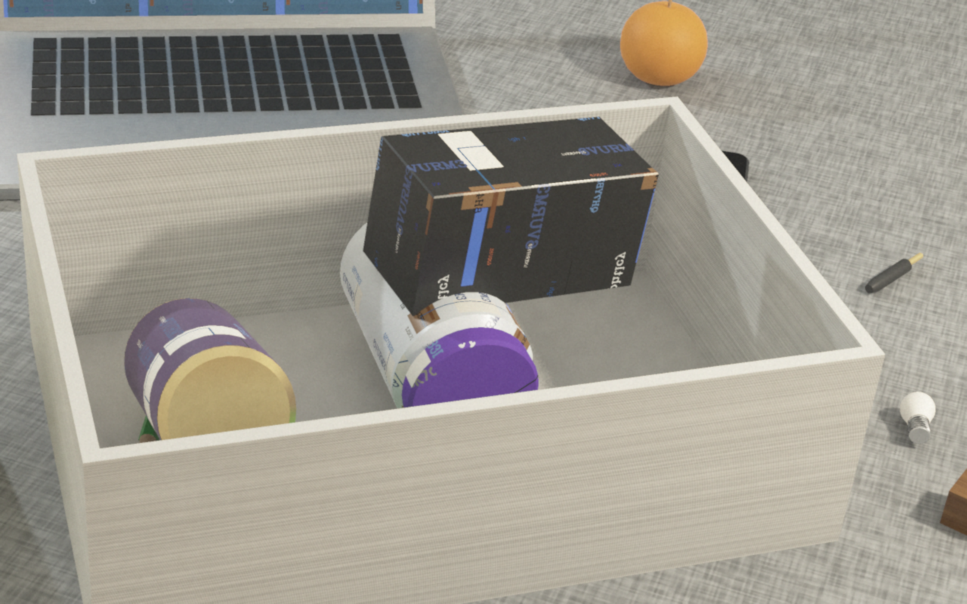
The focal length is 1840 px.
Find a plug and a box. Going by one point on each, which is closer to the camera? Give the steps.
Plug: at (891, 274), depth ~ 114.9 cm
Box: at (508, 211), depth ~ 92.9 cm
Compare the depths: 92.9 < 114.9
Closer: box
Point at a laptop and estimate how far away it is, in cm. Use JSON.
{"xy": [209, 70], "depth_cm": 128.9}
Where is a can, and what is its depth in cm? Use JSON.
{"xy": [203, 373], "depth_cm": 85.4}
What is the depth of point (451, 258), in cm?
92.9
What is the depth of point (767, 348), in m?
0.987
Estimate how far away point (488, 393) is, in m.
0.936
